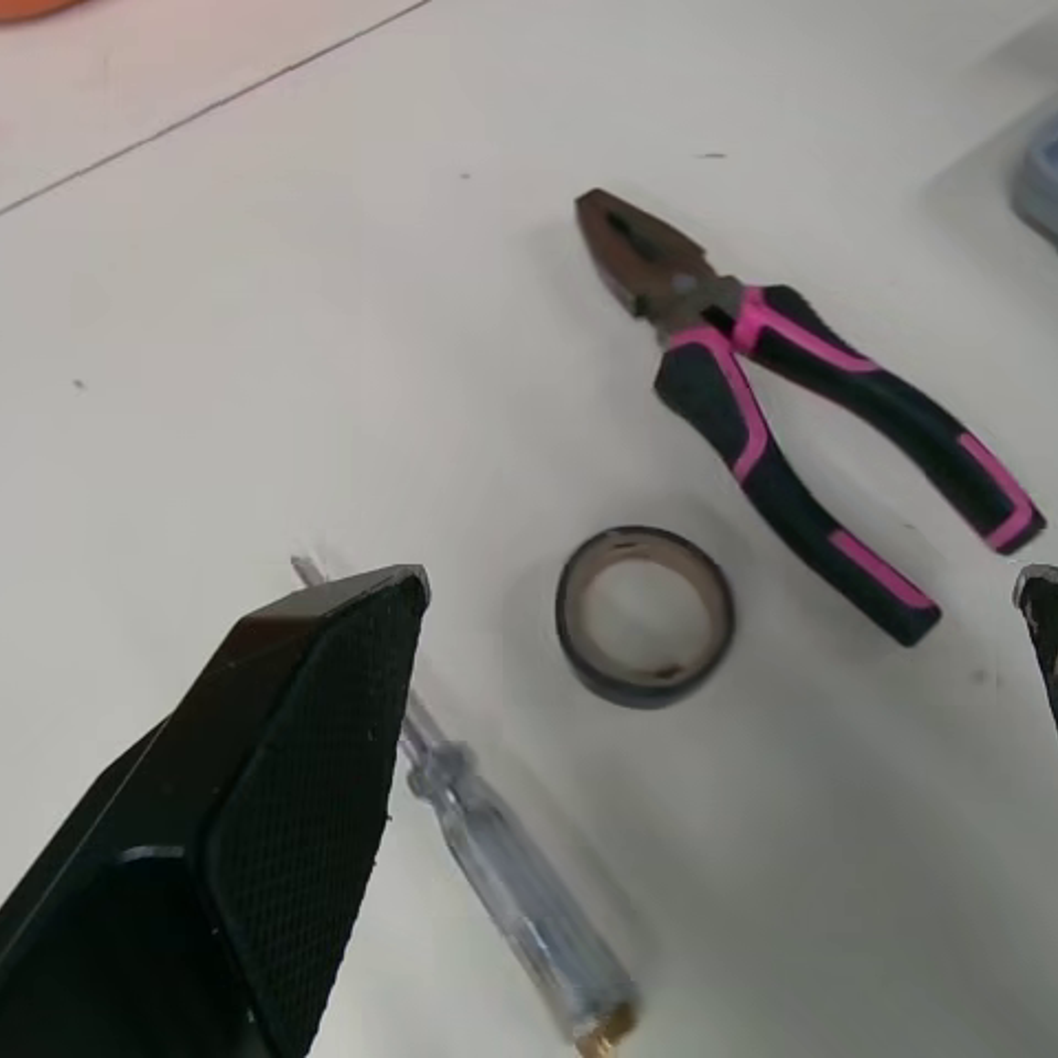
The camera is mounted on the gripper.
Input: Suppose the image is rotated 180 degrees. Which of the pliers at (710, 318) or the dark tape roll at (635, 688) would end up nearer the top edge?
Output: the dark tape roll
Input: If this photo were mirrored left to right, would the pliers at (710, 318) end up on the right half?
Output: no
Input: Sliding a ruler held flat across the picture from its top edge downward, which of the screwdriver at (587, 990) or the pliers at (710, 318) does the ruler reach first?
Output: the pliers
